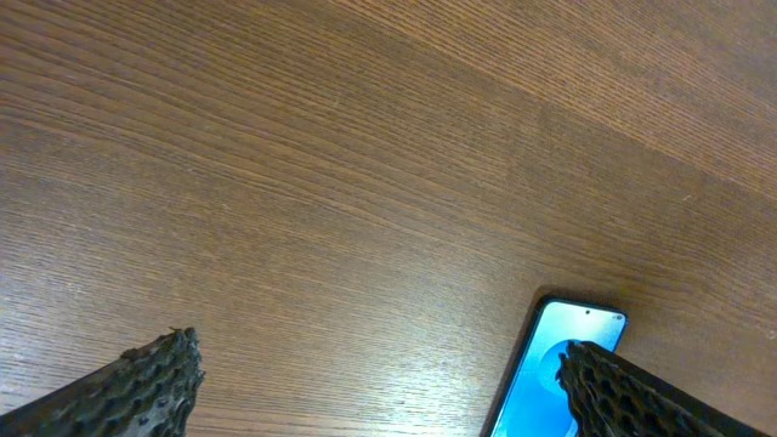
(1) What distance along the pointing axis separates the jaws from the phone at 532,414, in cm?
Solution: Roughly 13.4 centimeters.
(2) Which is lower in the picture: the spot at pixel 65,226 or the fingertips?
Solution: The fingertips.
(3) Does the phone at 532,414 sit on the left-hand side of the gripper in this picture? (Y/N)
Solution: N.
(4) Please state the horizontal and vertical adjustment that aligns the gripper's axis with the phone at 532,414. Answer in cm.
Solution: Right: 11.1 centimeters, then down: 19.5 centimeters.
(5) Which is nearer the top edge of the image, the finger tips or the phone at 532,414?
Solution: The finger tips.
